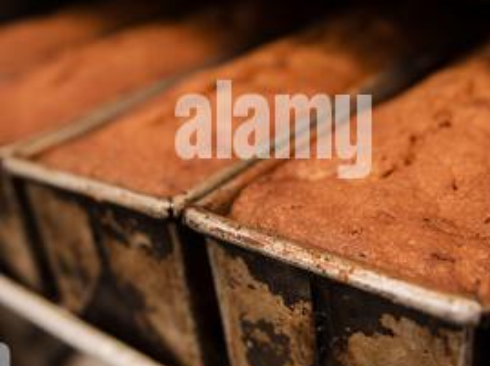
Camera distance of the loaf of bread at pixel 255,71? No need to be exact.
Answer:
Approximately 402 millimeters.
